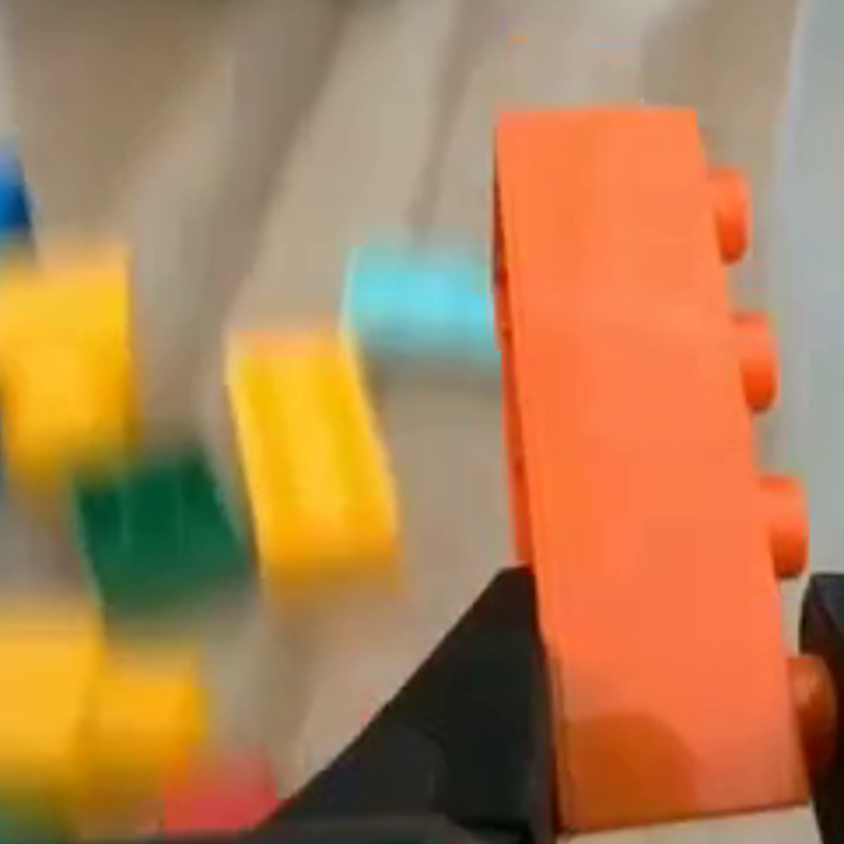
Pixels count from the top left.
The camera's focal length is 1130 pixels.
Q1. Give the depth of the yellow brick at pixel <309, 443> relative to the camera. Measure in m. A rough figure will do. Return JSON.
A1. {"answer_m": 0.26}

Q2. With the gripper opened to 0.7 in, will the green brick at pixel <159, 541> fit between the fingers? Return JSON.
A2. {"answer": false}

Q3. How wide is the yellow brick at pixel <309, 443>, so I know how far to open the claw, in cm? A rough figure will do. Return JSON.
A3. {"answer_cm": 3}

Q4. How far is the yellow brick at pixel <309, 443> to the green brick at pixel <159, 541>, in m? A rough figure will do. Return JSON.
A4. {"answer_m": 0.04}

